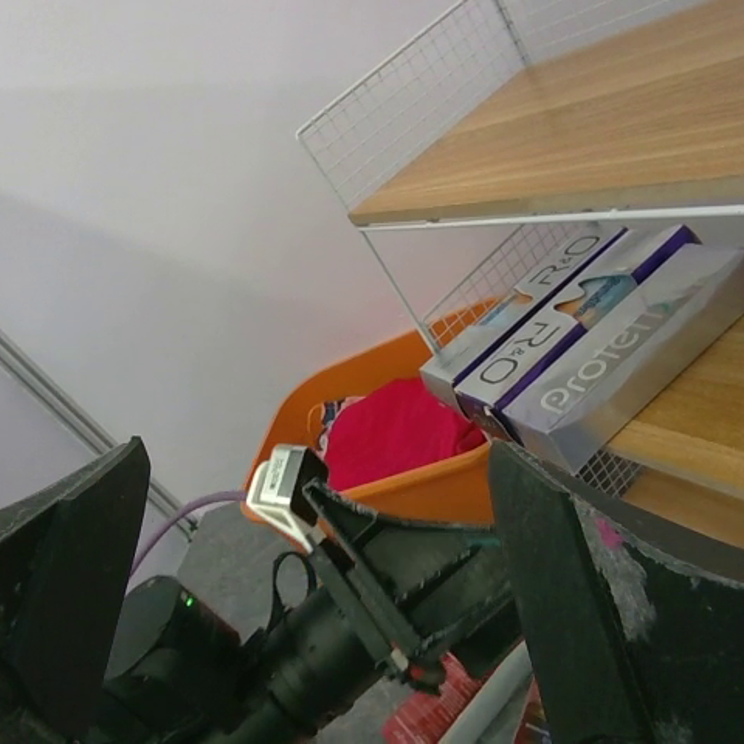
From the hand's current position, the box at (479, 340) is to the right.
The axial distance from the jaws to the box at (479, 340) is 23 cm.
